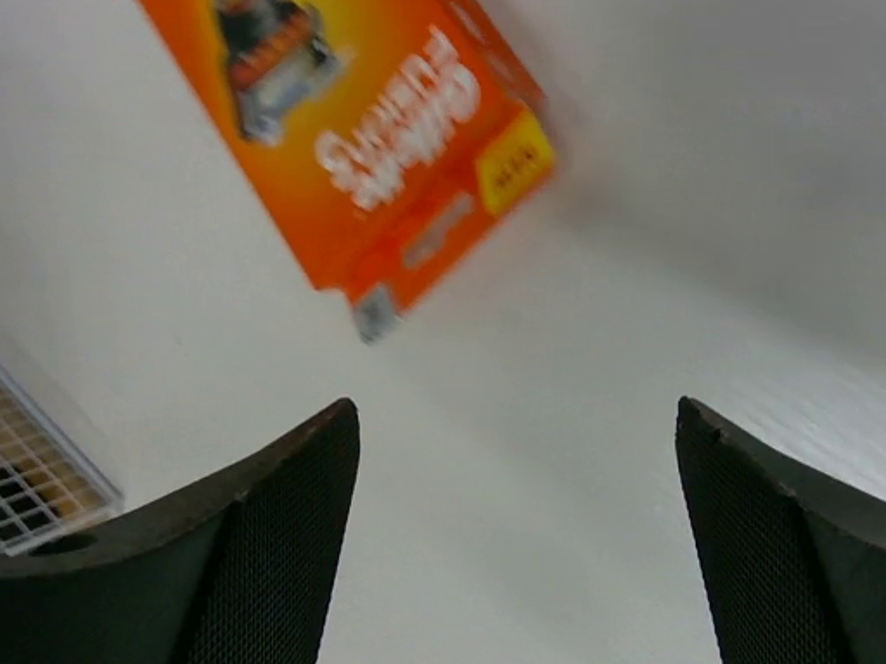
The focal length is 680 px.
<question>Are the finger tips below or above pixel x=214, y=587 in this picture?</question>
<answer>above</answer>
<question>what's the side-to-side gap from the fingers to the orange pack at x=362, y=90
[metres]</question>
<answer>0.046 m to the left</answer>
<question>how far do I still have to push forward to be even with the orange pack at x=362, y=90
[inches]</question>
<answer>4.1 in</answer>
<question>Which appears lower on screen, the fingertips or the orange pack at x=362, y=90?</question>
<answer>the fingertips</answer>
